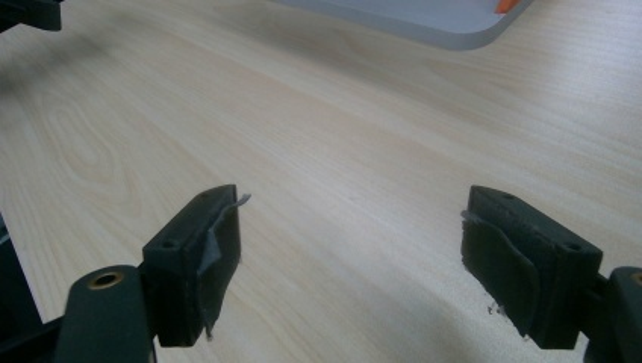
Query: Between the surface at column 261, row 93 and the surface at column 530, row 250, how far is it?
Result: 205 mm
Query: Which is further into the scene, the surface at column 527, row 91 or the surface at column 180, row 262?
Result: The surface at column 527, row 91
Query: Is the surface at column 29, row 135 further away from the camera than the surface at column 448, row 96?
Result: Yes
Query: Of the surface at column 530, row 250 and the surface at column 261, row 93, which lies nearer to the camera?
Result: The surface at column 530, row 250
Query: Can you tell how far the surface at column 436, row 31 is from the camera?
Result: 224 mm
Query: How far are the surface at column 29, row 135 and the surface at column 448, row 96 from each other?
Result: 328 mm
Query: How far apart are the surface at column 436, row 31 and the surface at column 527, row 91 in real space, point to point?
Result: 75 mm
